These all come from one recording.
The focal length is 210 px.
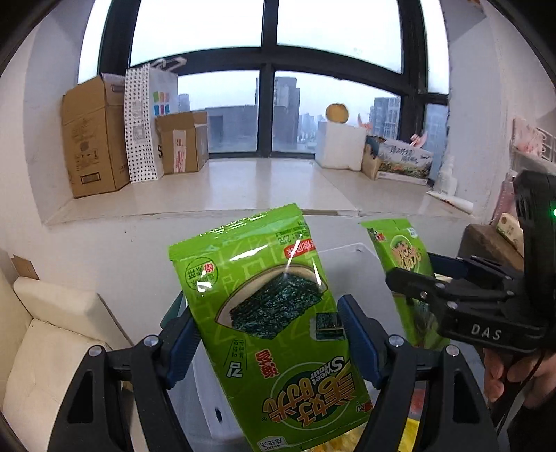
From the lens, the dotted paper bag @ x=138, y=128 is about 49.9 cm away.
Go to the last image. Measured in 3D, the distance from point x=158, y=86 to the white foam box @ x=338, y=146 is 68.0 cm.
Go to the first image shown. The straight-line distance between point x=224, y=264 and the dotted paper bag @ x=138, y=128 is 66.8 cm.
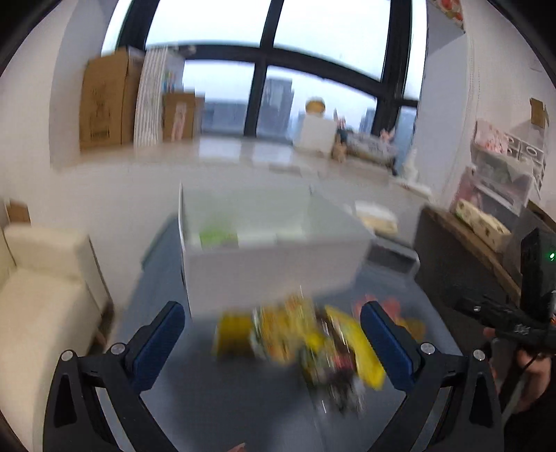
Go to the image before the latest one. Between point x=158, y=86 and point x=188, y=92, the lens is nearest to point x=158, y=86.
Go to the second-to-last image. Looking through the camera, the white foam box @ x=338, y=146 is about 70.6 cm away.
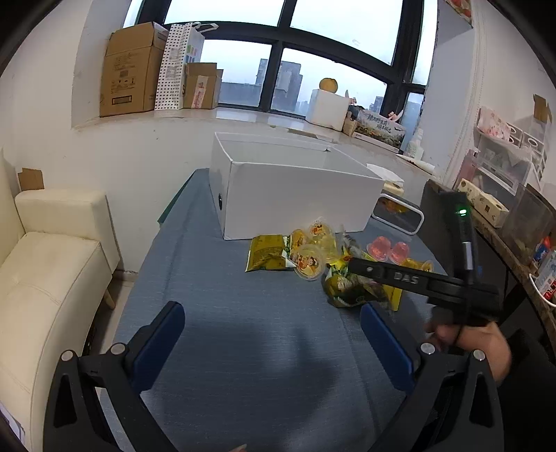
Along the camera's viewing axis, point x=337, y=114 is 84.2 cm out.
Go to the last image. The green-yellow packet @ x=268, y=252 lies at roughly 27.8 cm from the camera.
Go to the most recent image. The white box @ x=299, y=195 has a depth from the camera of 30.3 cm.
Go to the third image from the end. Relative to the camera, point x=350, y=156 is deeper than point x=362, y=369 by 65.5 cm.
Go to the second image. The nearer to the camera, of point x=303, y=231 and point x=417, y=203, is point x=303, y=231.
